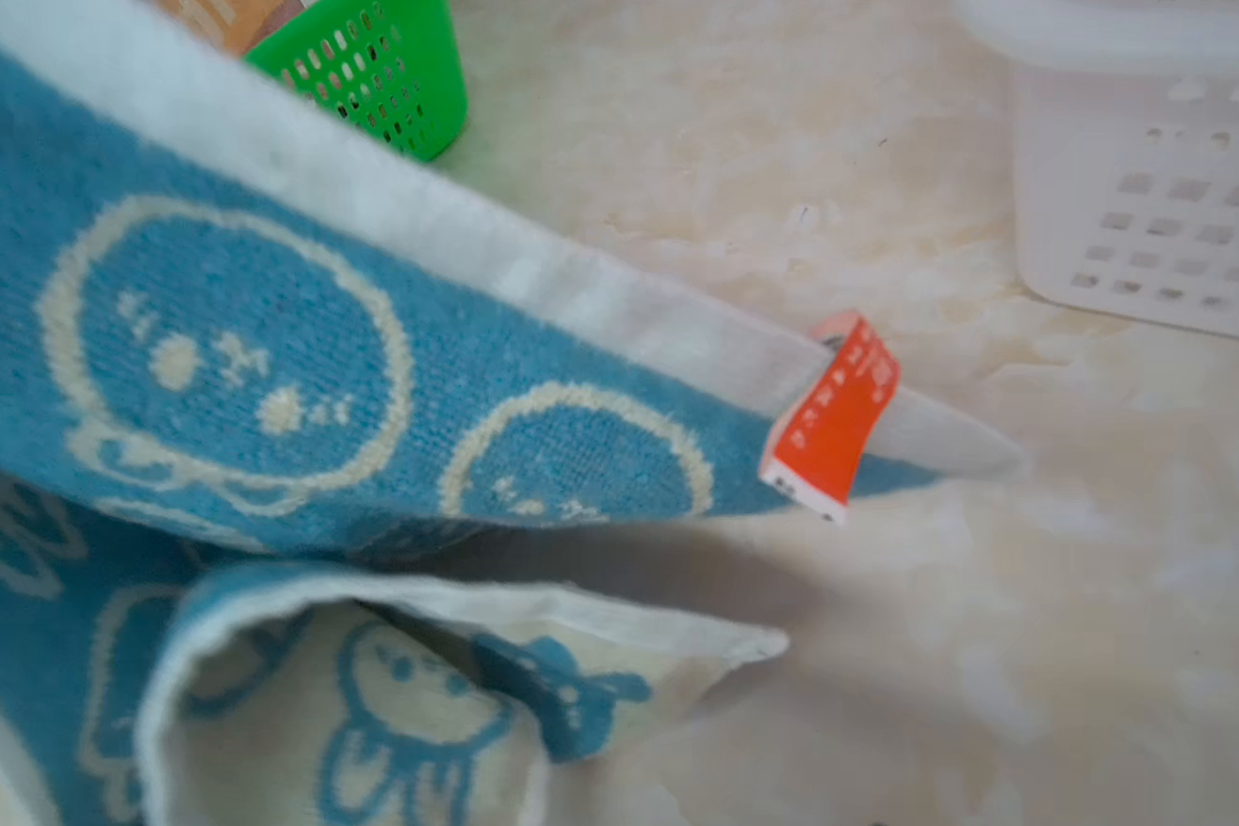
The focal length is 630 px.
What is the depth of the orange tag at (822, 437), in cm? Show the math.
True size ≈ 3.1 cm
Opposite edges: (796, 503), (869, 324)
Size in the image = √((869 - 796)² + (503 - 324)²) = 193 px
Depth = focal length · true size / size in the image = 630 · 3.1 / 193 = 10.1 cm
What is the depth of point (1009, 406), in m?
0.206
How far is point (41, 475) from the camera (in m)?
0.103
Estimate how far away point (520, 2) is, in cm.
42.1
